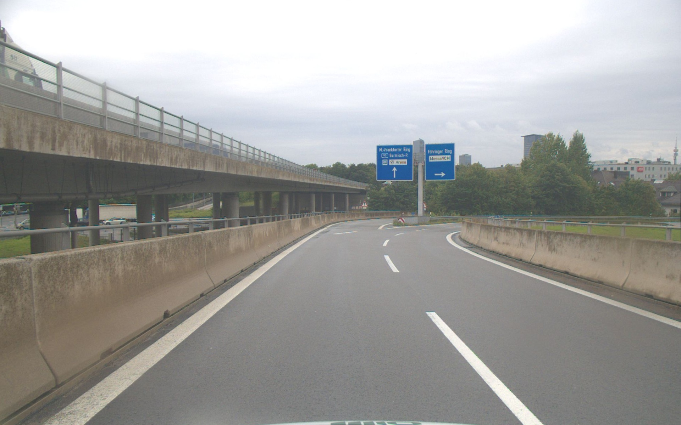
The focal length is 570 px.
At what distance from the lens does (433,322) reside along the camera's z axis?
792 cm

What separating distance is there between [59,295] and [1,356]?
97 cm

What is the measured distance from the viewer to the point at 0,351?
4010 mm

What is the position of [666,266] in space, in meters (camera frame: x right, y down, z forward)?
(5.83, 0.99, 10.43)

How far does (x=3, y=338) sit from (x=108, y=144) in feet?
34.4

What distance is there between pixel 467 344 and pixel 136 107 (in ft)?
42.6

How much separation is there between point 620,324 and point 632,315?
860mm

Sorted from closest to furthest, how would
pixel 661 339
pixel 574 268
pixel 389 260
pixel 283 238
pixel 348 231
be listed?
pixel 661 339 < pixel 574 268 < pixel 389 260 < pixel 283 238 < pixel 348 231

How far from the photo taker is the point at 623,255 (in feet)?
39.6

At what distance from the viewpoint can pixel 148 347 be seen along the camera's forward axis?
6.39 m

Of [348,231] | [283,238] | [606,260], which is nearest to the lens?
[606,260]

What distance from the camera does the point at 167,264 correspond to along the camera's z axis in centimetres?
820

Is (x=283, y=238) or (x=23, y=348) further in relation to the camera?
(x=283, y=238)

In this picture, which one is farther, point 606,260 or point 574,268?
point 574,268

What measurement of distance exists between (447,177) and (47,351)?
6702 cm

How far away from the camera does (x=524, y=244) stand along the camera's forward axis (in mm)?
19037

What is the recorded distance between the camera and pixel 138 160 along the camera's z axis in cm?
1593

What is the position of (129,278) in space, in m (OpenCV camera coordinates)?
(-2.52, 0.77, 6.65)

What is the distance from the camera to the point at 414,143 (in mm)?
71020

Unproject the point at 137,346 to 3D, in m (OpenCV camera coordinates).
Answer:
(-2.31, 1.45, 6.32)

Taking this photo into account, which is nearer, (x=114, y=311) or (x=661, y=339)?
(x=114, y=311)

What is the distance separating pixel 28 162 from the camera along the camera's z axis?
51.3 ft

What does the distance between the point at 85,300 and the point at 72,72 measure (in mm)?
8479
